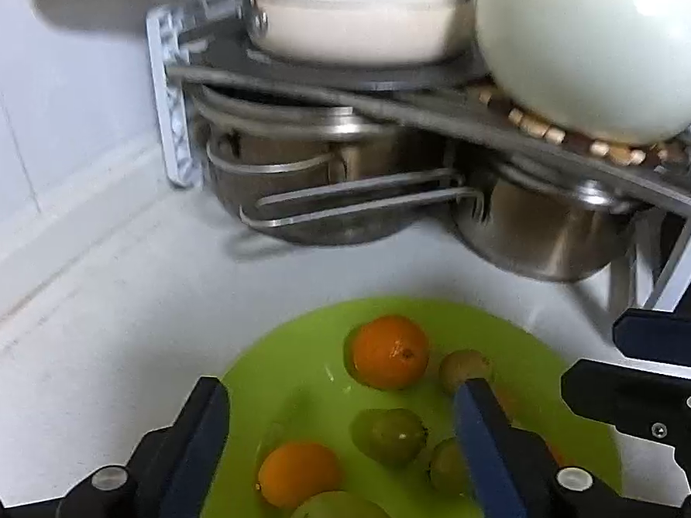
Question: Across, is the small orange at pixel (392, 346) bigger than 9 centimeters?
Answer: nope

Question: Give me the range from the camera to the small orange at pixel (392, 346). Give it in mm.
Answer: Maybe 245 millimeters.

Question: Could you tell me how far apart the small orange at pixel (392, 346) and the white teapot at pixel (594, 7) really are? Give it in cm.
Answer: About 20.2 centimeters.

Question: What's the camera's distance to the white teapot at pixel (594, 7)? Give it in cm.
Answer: 18.1 centimeters or so.

